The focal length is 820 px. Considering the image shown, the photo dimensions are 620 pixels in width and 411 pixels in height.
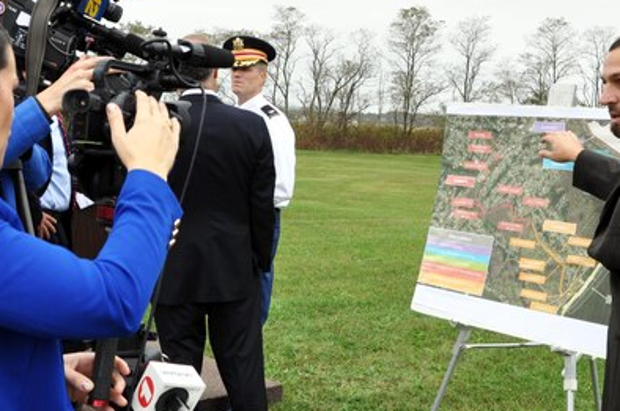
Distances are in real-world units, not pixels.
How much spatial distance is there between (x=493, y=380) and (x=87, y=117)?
5350mm

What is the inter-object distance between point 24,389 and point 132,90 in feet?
2.50

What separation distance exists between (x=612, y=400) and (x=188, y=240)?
277 centimetres

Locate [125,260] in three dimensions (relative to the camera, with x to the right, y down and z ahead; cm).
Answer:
(-36, 11, 169)

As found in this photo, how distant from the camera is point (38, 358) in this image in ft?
5.89

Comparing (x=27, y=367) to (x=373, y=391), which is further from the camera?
(x=373, y=391)

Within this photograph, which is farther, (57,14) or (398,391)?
(398,391)

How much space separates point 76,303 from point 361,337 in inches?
268

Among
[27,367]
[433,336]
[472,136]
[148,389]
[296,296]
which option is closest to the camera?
[27,367]

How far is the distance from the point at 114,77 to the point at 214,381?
4040 mm

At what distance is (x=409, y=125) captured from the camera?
64.5m

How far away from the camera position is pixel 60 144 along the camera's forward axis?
5011mm

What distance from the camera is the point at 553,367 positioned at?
7228 millimetres

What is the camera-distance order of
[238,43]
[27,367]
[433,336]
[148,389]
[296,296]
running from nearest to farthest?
1. [27,367]
2. [148,389]
3. [238,43]
4. [433,336]
5. [296,296]

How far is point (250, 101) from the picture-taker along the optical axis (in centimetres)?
584

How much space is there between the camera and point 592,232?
3.65 meters

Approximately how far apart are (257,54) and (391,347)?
337 cm

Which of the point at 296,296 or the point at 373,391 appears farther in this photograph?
the point at 296,296

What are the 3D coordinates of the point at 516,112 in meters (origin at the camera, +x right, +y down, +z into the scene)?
(0.99, -0.44, 3.82)

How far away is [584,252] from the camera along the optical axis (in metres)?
3.64

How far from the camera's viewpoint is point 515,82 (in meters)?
69.7

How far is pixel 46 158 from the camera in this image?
346 cm

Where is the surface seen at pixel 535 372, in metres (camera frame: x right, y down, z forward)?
(2.00, 1.48, 7.05)
